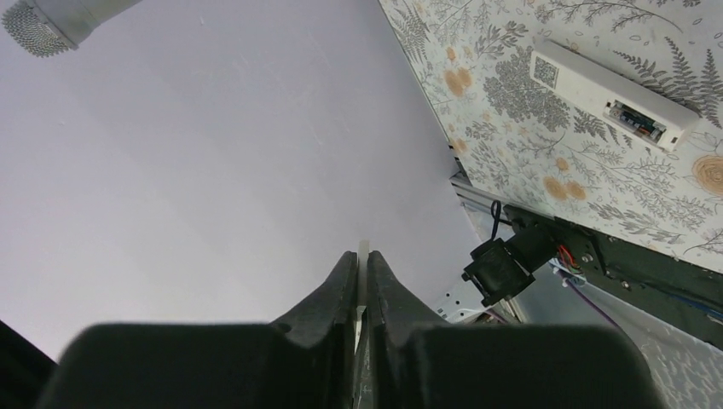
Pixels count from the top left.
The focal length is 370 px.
1. Does the spot at (400, 204) appear deeper in the image than the remote control located at (610, 95)? Answer in JSON.
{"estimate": true}
2. From where this photo was taken, how far away is the spot at (699, 348)? Give it in cm. Answer in JSON.
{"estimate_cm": 42.9}
3. Distance, the spot at (442, 234) to the remote control located at (610, 95)? Give it in cm. Answer in JSON.
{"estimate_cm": 61.0}
